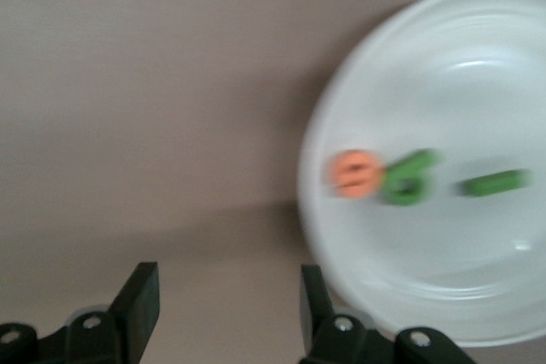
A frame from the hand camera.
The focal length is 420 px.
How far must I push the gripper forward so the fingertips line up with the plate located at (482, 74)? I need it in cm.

6.2

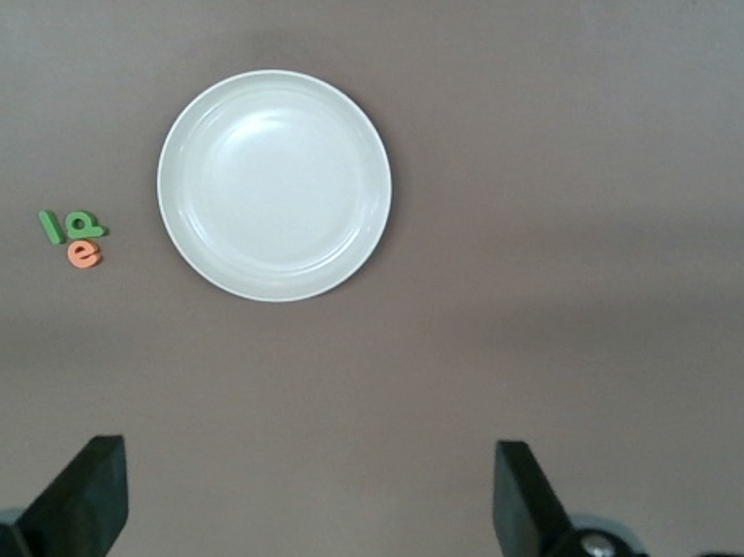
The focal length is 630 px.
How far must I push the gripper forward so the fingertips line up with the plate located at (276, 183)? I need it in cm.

39.9

